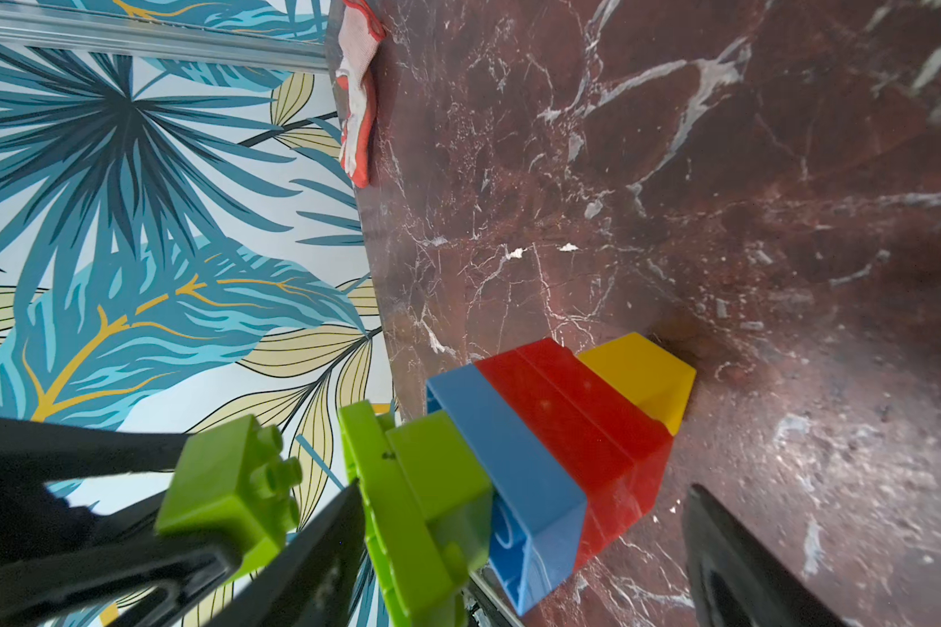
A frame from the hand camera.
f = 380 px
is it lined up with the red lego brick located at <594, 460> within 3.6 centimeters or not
yes
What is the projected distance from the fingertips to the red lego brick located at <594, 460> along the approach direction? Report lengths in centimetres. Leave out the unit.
1.6
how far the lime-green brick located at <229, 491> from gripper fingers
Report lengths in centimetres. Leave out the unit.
8.1
